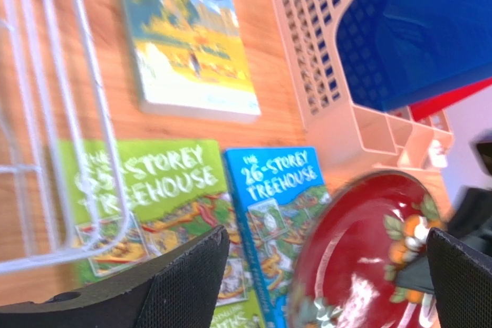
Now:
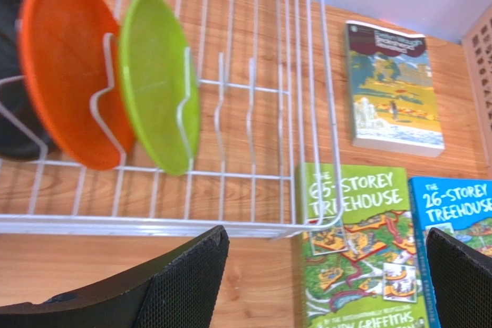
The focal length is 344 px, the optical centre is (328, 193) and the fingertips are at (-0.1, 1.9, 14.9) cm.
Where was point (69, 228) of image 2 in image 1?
out of view
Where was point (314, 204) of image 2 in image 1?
[84, 202]
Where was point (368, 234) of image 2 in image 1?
[178, 230]
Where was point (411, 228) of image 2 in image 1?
[232, 213]
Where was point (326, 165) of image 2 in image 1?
[98, 142]
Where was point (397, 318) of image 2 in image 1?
[227, 324]
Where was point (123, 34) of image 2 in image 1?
out of view
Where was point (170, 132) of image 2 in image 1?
out of view
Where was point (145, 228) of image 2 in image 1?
out of view
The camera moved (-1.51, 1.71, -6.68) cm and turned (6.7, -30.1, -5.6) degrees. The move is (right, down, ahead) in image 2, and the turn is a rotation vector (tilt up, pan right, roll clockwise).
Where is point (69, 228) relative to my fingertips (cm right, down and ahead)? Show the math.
Match in image 1: out of view, so can't triangulate
Depth by eye ≈ 28.0 cm
Right of the camera ≈ -21.3 cm
Down from the camera ≈ 2.9 cm
Offset = (right, down, depth) - fingertips = (-21.3, 2.9, 28.0) - (-0.1, 1.9, 14.9) = (-21.2, 1.0, 13.1) cm
Would closing now pinch that exact spot? no
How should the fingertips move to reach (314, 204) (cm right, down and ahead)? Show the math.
Match in image 1: (84, 202)
Lens distortion: small
Without the rotation = (84, 202) rotated by (-6.7, 30.1, 5.6) degrees = (294, 226)
Shift in y = 226 - 204 = 22 px
Pixels from centre = 226 - 193 = 33 px
Depth = (focal length × move down - pixels from centre × move ahead) / shift = (344 × 1.71 - 33 × (-6.68)) / 22 = (588.24 - (-220.44)) / 22 = 808.68 / 22 = 36.8 cm
Right of the camera = (x - centre x) × depth / focal length = (314 - 328) × 36.8 / 344 = -1.5 cm
Down from the camera = (y - centre y) × depth / focal length = (204 - 193) × 36.8 / 344 = 1.2 cm
Offset = (right, down, depth) - fingertips = (-1.5, 1.2, 36.8) - (-0.1, 1.9, 14.9) = (-1.4, -0.7, 21.9) cm
Would closing now pinch that exact spot? no
